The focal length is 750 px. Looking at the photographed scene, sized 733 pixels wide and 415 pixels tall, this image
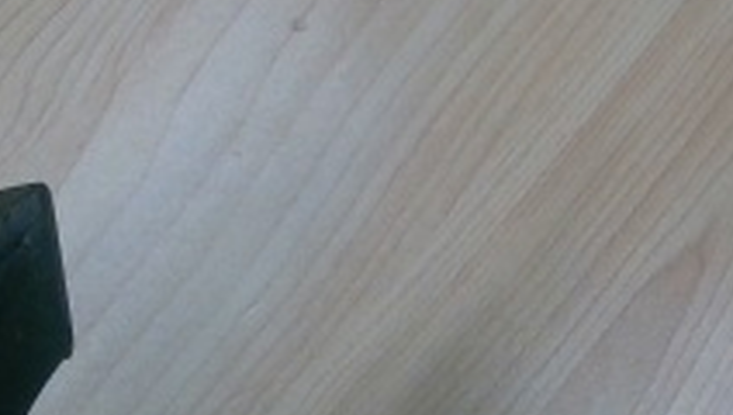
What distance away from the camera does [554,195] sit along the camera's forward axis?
17.9 centimetres

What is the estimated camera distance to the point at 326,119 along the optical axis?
0.185 meters

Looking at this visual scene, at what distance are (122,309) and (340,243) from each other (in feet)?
0.162

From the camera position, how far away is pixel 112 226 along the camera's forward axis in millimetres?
169

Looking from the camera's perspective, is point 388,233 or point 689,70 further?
point 689,70

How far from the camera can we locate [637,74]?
197 millimetres

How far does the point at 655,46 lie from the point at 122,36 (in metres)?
0.140

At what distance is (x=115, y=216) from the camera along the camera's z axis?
0.170 metres

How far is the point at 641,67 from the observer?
0.198 meters

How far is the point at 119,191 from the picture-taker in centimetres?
17.3

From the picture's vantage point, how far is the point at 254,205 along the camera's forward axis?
17.3 centimetres

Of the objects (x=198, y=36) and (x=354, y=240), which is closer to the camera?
(x=354, y=240)

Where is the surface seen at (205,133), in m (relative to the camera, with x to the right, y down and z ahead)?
(-0.039, -0.018, 0.181)

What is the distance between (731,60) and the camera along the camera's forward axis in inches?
7.92

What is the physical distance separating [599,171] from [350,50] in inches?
2.74

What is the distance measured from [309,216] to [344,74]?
1.60 inches

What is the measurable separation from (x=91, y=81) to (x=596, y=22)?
0.435ft

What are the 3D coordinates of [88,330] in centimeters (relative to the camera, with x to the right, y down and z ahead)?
(-5.9, 2.6, 15.8)

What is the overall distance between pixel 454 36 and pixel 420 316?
0.078 metres

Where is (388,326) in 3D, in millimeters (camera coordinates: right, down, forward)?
(5, 26, 162)

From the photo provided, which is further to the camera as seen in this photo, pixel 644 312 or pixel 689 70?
pixel 689 70
